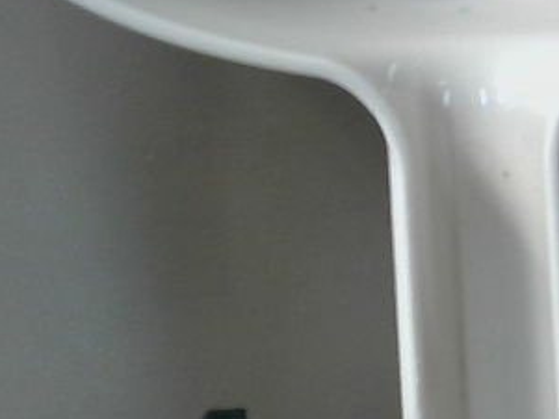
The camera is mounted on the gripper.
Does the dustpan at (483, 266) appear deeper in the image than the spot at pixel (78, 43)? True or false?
false

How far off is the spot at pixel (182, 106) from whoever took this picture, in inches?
8.6 inches

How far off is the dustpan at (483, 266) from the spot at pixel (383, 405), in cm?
9.0 centimetres

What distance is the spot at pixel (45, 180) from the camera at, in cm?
22.7 centimetres

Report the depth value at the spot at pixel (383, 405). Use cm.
22.6 centimetres

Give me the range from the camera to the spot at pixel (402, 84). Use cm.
15.0 centimetres

